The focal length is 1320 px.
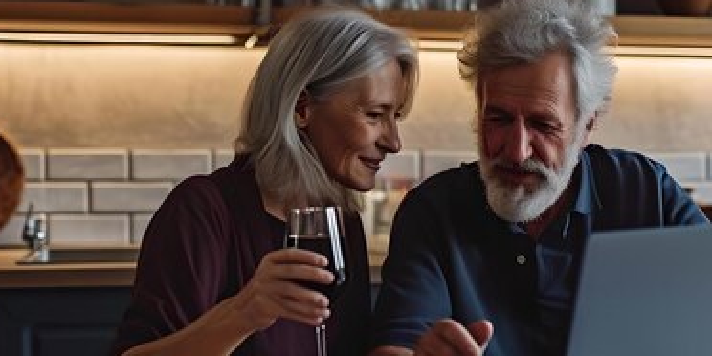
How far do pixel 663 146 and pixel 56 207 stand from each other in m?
1.83

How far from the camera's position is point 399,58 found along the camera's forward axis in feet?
7.09

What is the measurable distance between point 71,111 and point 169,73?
29 cm

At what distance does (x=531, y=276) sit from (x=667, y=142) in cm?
214

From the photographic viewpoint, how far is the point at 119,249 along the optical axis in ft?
12.2

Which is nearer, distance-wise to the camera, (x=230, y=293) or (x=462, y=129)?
(x=230, y=293)

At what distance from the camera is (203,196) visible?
6.65 ft

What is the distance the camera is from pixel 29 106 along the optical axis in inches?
148

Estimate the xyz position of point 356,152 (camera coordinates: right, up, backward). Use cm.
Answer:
(0, 4, -214)

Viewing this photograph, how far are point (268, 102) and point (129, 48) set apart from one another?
5.81 feet

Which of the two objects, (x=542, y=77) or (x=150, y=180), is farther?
(x=150, y=180)

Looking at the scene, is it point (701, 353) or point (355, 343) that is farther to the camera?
point (355, 343)

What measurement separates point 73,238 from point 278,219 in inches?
70.9

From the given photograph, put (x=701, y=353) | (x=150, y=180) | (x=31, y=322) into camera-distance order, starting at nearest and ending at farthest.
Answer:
(x=701, y=353) → (x=31, y=322) → (x=150, y=180)

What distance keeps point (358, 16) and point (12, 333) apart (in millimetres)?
1432

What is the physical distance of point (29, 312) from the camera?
315 centimetres

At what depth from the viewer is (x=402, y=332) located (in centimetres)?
190

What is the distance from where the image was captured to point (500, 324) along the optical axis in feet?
6.66

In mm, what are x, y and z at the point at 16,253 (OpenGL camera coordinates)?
(-907, -203, -3589)

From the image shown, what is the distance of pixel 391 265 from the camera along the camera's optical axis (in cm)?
205

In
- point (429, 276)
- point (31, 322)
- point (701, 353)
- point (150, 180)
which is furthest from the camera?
point (150, 180)

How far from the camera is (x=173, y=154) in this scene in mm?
3800

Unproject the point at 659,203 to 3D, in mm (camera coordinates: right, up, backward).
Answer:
(503, -43, -2172)
